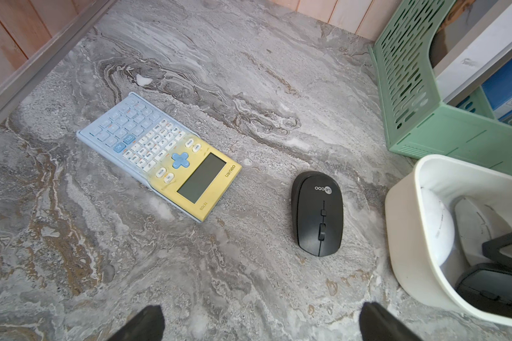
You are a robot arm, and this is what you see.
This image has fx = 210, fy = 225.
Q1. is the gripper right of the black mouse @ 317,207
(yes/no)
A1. No.

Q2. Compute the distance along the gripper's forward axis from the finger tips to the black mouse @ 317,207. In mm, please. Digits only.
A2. 136

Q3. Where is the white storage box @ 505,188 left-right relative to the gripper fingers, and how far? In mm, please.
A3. right: 304

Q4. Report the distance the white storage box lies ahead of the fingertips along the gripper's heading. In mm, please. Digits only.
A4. 173

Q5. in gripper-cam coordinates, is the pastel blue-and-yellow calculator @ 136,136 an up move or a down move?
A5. up

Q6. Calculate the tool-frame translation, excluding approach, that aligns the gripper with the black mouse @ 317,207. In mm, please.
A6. right: 62 / down: 31

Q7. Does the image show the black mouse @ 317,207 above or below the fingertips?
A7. Above.

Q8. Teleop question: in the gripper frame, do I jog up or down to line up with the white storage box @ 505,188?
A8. down

